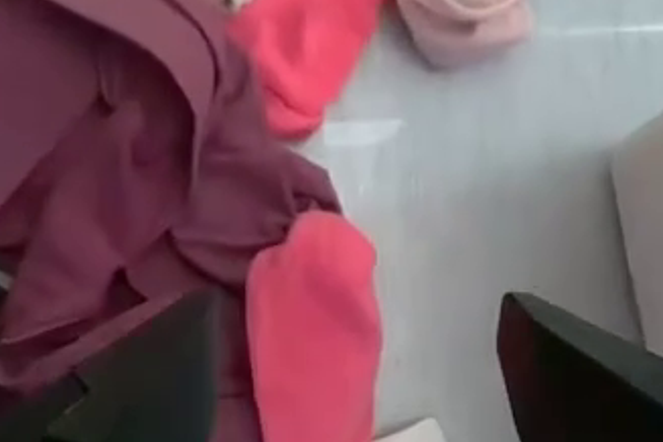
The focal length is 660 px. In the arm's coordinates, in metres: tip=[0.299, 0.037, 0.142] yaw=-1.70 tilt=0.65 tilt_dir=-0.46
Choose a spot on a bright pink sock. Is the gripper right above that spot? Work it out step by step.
Bright pink sock: at (317, 357)
Where the gripper would land: (268, 348)
Offset right in the image ≈ 0.015 m
Offset up in the image ≈ -0.002 m
Image right, in the arm's axes = (cos(yaw), sin(yaw)) = (cos(-1.70), sin(-1.70)) = (-0.129, -0.992)
Image up, in the arm's axes = (-sin(yaw), cos(yaw)) = (0.992, -0.129)
Move = offset right × image right + offset up × image up = 0.015 × (-0.129, -0.992) + (-0.002) × (0.992, -0.129) = (-0.004, -0.015) m
Goal = tip + move = (0.299, 0.037) + (-0.004, -0.015) = (0.295, 0.022) m
Distance to move = √((-0.004)² + (-0.015)²) = 0.016 m
Lined up (within 0.02 m)? 0.016 < 0.02, so yes
